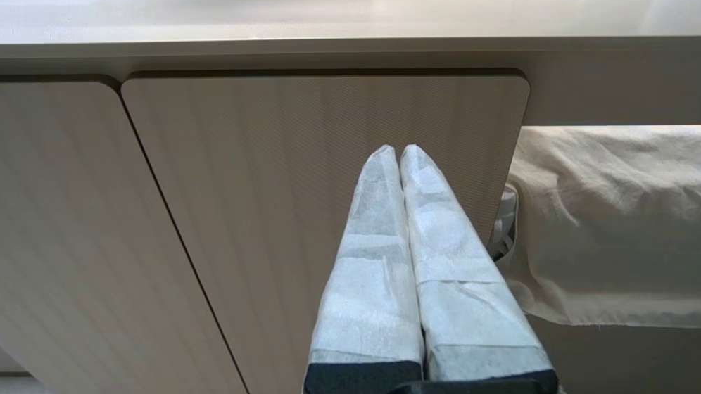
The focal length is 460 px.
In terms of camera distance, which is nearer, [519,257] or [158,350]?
[519,257]

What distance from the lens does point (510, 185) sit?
0.732 meters

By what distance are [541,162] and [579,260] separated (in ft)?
0.598

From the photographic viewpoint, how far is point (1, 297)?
0.750 m

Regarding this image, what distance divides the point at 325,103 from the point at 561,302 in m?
0.561

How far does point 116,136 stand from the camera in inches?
19.56

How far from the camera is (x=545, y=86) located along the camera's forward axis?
1.500ft

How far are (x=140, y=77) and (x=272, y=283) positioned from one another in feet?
1.155

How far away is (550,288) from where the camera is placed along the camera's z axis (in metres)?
0.777

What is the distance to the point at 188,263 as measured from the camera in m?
0.655

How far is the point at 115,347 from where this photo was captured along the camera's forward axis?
84.9 centimetres

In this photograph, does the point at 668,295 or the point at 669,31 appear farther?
the point at 668,295

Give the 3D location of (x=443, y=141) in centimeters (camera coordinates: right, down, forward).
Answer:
(10.1, -6.0, 49.2)

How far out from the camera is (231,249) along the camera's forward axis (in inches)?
24.73

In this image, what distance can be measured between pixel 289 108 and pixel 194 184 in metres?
0.163

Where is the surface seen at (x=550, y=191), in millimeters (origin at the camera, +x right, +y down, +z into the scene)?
(324, -9, 734)

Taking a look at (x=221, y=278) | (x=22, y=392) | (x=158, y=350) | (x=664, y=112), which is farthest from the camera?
(x=22, y=392)

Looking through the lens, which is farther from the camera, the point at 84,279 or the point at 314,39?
the point at 84,279

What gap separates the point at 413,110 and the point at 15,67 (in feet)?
1.303

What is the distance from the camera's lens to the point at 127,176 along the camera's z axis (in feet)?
1.769

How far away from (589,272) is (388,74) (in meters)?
0.565

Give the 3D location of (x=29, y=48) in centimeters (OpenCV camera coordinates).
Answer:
(-30.1, -14.0, 43.0)

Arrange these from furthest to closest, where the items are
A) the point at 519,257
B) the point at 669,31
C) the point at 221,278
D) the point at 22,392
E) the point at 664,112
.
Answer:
the point at 22,392
the point at 519,257
the point at 221,278
the point at 664,112
the point at 669,31
